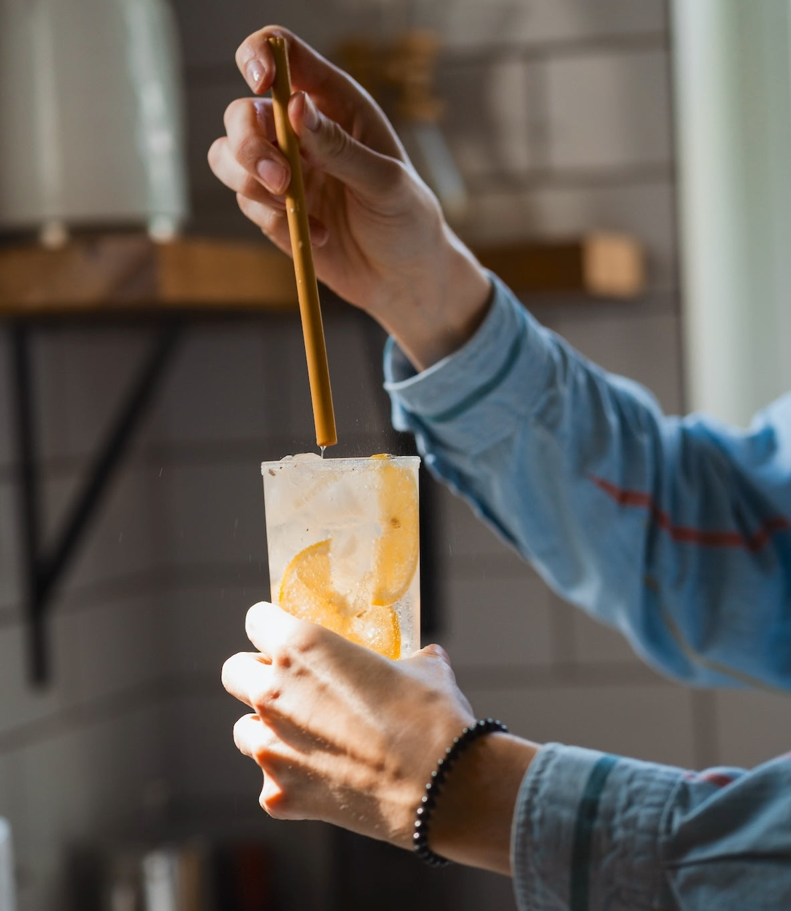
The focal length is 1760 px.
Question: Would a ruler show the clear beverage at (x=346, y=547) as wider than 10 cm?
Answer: nope

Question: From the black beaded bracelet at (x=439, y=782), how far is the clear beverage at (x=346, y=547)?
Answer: ~11.5 cm

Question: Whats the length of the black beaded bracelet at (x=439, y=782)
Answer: ~6.4 cm

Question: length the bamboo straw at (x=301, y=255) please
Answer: ~18.1 cm

